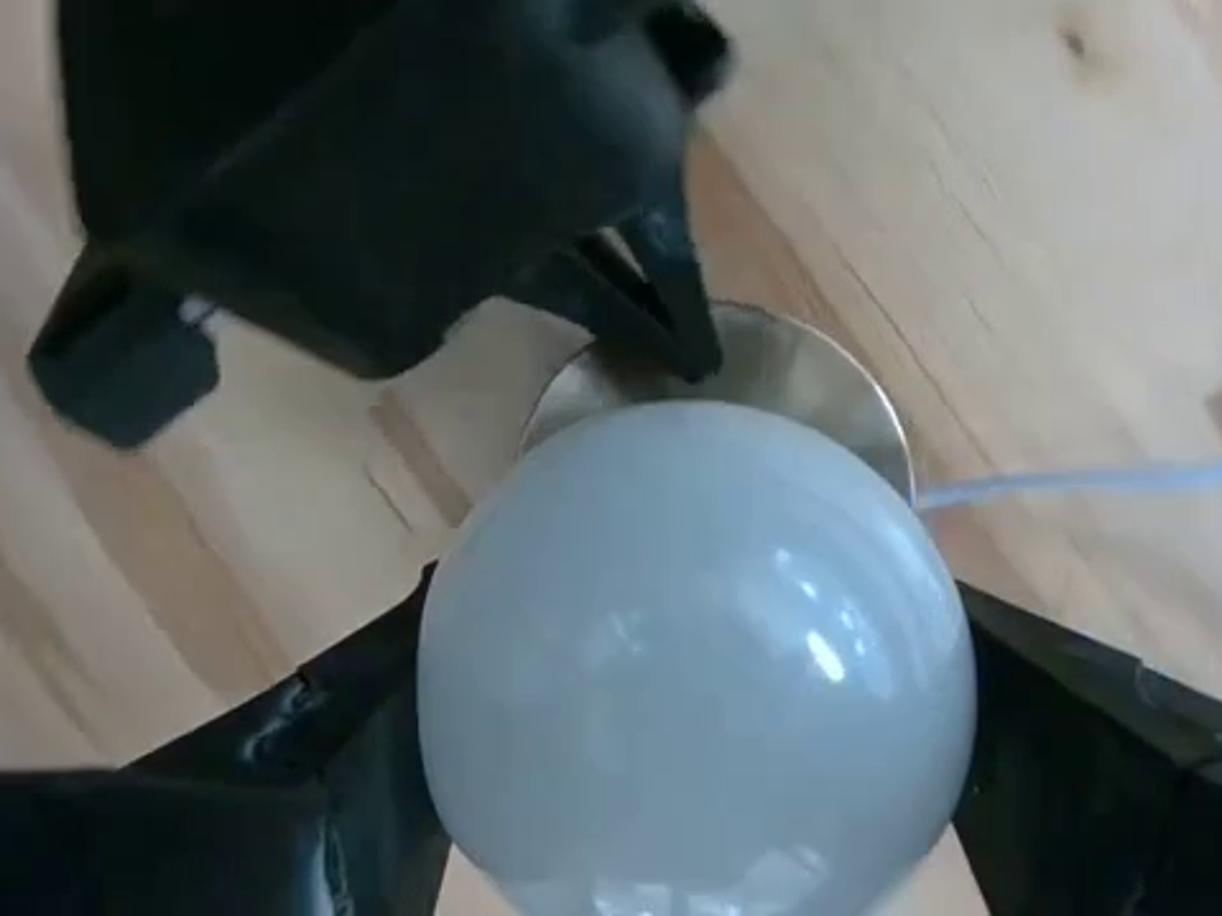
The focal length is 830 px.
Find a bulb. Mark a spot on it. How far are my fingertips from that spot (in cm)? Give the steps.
Where the fingertips would meet: pixel (693, 604), depth ≈ 10.9 cm
Bulb: pixel (700, 674), depth ≈ 7.1 cm
Ahead = object depth - fingertip depth = 7.1 - 10.9 = -3.8 cm
Right of the fingertips ≈ -0.3 cm
Down from the fingertips ≈ 0.0 cm
Total distance = √(ahead² + right² + down²) = √((-3.8)² + (-0.3)² + 0.0²) = 3.8 cm
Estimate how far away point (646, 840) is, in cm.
7.2
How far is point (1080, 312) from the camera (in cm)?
19.9
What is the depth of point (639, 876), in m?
0.073
